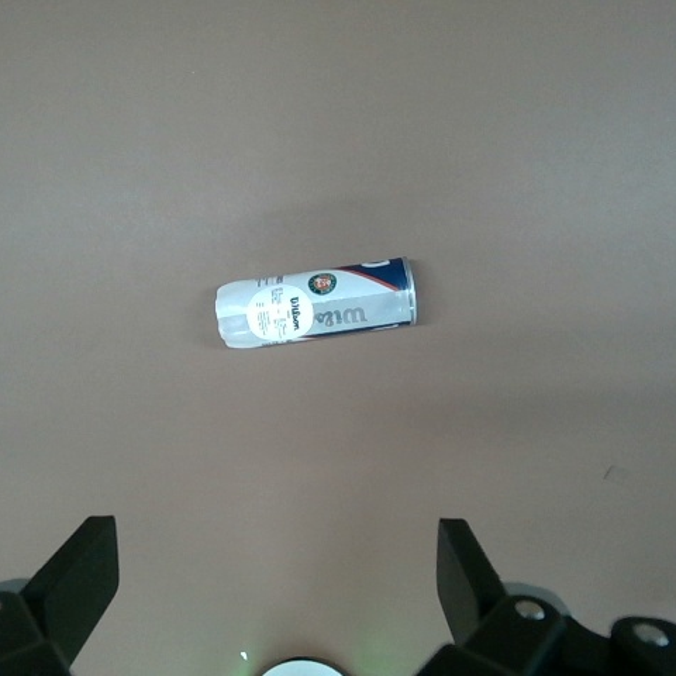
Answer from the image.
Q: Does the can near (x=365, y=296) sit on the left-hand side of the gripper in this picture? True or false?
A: False
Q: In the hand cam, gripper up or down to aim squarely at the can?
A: Looks like up.
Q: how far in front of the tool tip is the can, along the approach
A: 0.411 m along the approach axis.
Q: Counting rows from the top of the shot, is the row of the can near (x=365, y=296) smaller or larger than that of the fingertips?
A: The row number is smaller for the can near (x=365, y=296).
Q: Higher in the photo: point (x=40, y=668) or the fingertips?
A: In the photo, the fingertips appear higher than point (x=40, y=668).
